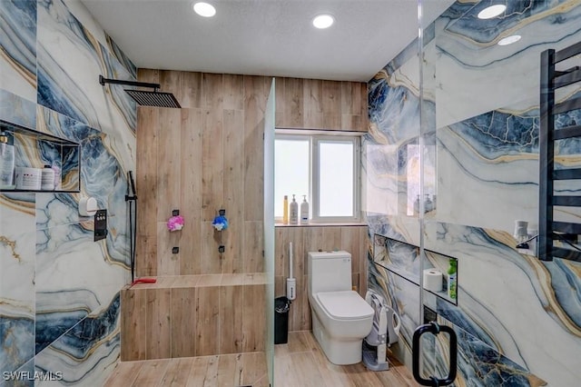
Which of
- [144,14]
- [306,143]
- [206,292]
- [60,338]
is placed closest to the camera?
[60,338]

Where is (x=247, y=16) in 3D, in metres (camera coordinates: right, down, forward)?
(-0.28, -1.16, 1.76)

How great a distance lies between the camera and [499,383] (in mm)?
1177

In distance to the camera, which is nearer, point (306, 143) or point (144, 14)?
point (144, 14)

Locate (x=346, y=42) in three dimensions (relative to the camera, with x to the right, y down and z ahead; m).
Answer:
(0.43, -1.15, 2.04)

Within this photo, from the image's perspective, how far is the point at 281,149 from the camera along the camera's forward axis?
9.46 ft

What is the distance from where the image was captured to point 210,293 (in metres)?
2.30

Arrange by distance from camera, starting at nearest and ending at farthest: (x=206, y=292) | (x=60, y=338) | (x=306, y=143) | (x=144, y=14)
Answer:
(x=60, y=338) < (x=144, y=14) < (x=206, y=292) < (x=306, y=143)

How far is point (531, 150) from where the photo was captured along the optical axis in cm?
105

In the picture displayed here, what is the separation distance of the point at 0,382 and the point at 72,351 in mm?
517

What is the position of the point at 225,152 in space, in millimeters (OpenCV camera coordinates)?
(-630, -401, 2602)

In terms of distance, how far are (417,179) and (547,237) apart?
3.29ft

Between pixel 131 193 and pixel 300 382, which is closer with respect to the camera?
pixel 300 382

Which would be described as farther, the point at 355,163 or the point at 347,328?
the point at 355,163

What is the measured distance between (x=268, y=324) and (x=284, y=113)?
1.92 meters

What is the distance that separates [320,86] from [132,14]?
1.66m

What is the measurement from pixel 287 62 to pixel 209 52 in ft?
2.16

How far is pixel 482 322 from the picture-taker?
126cm

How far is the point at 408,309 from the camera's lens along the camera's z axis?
6.88 feet

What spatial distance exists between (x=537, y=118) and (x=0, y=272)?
2.22 m

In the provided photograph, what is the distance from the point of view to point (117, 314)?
2.14 meters

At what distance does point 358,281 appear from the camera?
2.74 metres

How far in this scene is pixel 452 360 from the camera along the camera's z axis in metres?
1.11
